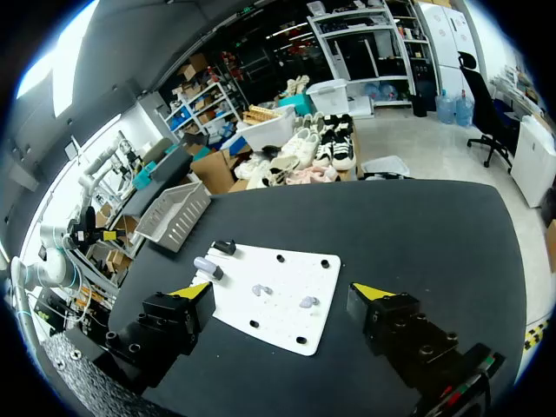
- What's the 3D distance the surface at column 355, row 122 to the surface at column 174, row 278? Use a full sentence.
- The direct distance between the surface at column 355, row 122 and the surface at column 174, row 278 works out to 271.8 centimeters.
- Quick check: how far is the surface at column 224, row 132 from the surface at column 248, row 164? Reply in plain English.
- Straight-line distance, the surface at column 224, row 132 to the surface at column 248, row 164: 259.2 centimeters.
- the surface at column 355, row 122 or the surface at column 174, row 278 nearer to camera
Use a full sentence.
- Out of the surface at column 355, row 122 and the surface at column 174, row 278, closest to the camera is the surface at column 174, row 278.
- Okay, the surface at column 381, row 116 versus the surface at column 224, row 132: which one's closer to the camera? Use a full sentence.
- Of the surface at column 381, row 116 and the surface at column 224, row 132, the shallower in depth is the surface at column 381, row 116.
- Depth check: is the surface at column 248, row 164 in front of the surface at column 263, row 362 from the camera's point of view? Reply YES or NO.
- NO
